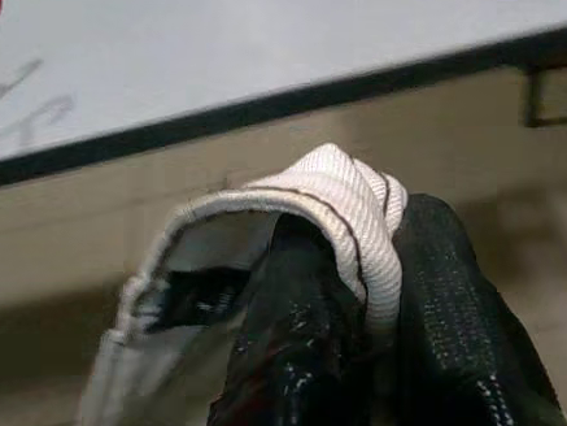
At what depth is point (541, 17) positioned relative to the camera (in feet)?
0.72

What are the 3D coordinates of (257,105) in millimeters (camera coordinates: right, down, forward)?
(-11, -46, 224)

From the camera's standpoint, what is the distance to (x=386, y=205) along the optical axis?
0.258ft

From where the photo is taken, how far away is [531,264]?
34.34 inches

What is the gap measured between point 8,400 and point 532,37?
3.197 feet

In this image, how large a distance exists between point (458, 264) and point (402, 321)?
0.01m

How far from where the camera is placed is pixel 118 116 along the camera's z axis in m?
0.24

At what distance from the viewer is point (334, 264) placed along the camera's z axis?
0.07 meters

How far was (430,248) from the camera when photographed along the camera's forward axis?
0.07 m

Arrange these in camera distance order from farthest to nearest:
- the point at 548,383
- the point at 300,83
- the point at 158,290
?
the point at 300,83 > the point at 158,290 > the point at 548,383

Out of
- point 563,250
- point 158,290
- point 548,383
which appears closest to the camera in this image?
point 548,383

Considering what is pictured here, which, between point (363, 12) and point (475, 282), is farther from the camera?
point (363, 12)

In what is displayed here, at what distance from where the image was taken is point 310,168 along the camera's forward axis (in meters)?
0.08

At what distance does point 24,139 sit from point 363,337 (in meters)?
0.22

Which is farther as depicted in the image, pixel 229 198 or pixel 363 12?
pixel 363 12

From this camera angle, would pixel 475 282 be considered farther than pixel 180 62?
No

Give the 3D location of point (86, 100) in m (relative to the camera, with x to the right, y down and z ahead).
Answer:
(-0.092, -0.053, 0.252)

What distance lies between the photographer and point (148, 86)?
247 millimetres

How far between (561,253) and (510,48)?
0.77 metres

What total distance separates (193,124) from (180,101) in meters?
0.01

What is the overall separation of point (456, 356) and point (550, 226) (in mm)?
974

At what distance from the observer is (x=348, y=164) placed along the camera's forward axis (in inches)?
3.05

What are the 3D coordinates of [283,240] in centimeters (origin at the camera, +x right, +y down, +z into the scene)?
(0.0, 0.4, 7.2)
